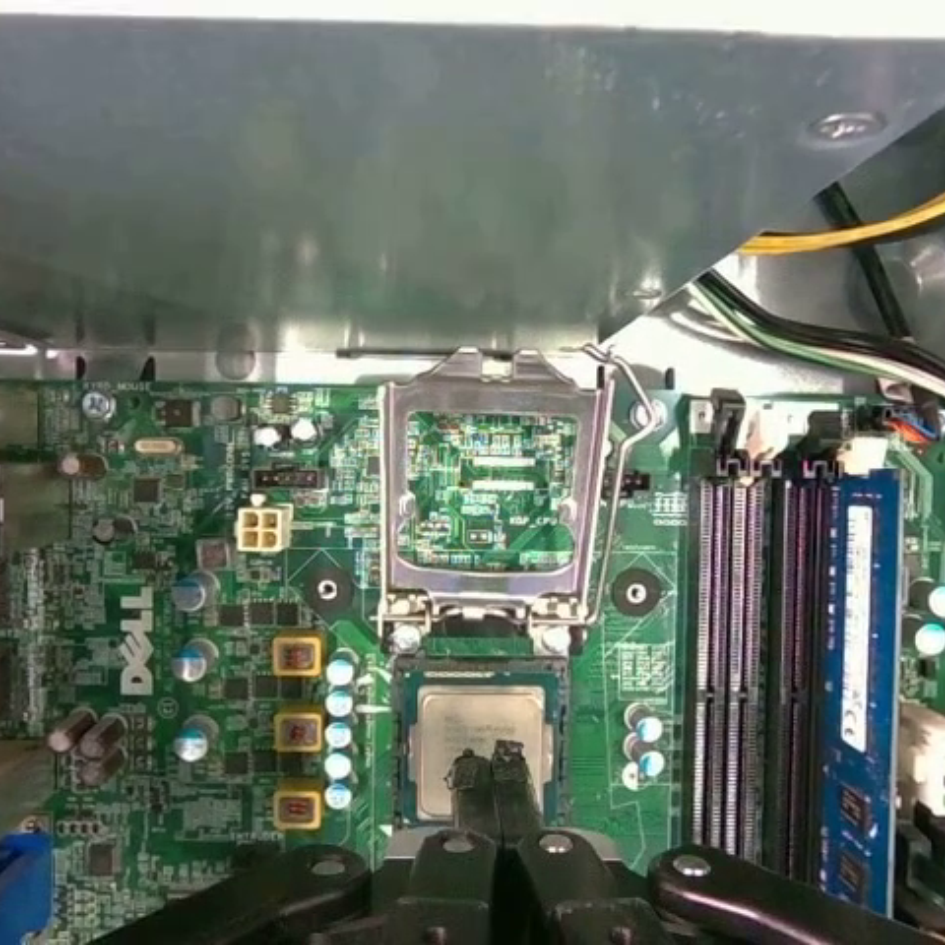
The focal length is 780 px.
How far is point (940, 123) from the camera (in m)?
0.201
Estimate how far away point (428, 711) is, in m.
0.185
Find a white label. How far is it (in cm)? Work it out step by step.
Position in the image: (861, 516)
Edges: (854, 747), (860, 506)
Apparent size = √((860 − 854)² + (747 − 506)²) = 241 px
True size ≈ 5.3 cm
Depth = focal length × true size ÷ apparent size = 780 × 5.3 ÷ 241 = 17.2 cm
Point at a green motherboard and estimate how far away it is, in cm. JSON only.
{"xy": [152, 589], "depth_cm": 18.9}
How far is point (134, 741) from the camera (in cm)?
18.9
